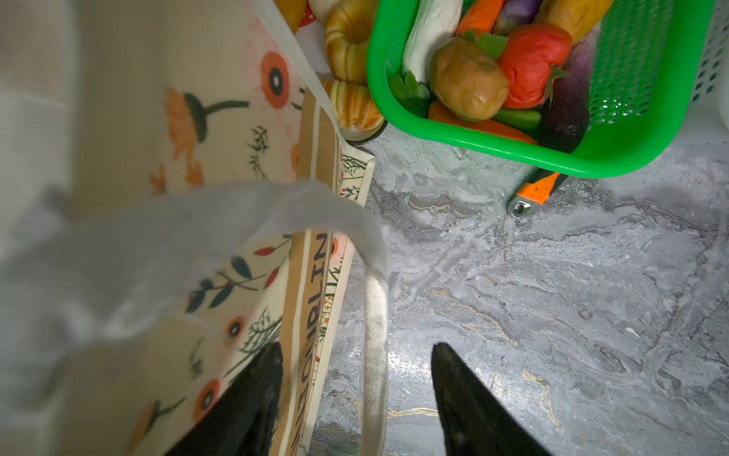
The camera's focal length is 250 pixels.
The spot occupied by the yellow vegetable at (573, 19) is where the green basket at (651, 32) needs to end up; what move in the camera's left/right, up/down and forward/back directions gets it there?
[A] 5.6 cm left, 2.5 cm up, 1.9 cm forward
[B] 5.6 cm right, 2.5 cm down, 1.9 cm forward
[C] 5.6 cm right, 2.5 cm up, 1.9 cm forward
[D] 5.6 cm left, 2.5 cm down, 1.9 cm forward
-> [A] 5.6 cm left, 2.5 cm up, 1.9 cm forward
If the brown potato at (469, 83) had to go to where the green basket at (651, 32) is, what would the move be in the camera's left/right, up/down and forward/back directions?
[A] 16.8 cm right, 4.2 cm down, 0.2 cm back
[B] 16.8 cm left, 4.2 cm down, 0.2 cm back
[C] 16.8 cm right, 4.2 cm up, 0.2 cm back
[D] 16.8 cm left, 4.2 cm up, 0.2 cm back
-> [C] 16.8 cm right, 4.2 cm up, 0.2 cm back
